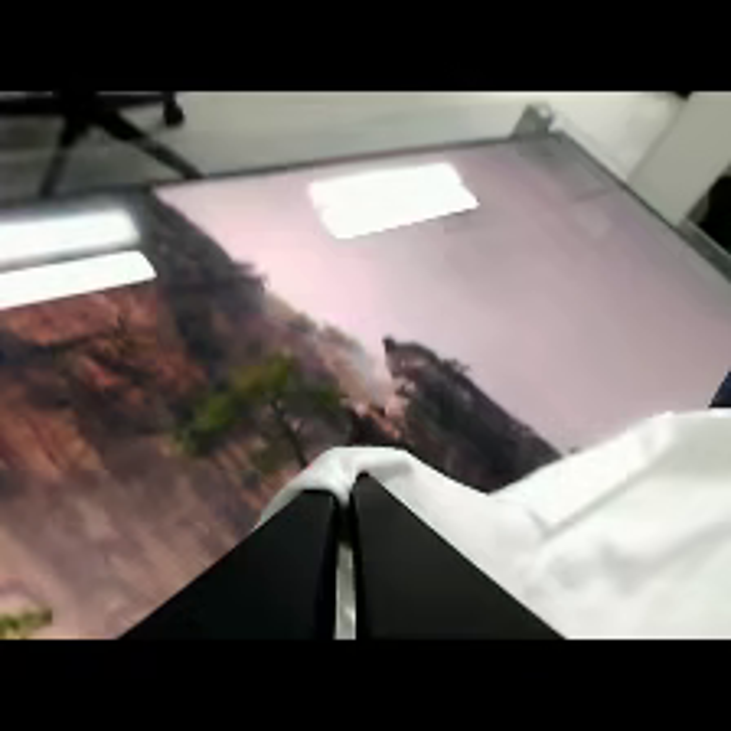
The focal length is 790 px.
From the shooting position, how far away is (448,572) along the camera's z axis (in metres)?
0.12

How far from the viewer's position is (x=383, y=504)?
0.15m

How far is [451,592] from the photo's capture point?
119mm

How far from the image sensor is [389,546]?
137mm

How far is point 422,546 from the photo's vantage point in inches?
5.30
